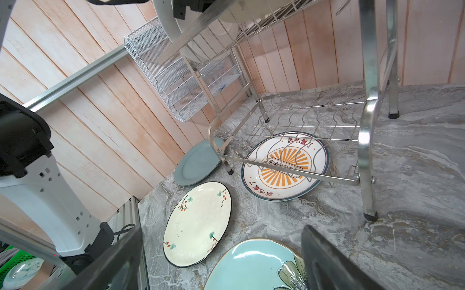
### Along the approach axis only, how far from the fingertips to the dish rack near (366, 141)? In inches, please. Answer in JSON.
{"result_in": 4.5}

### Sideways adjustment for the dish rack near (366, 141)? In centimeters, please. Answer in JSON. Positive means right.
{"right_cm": 17.0}

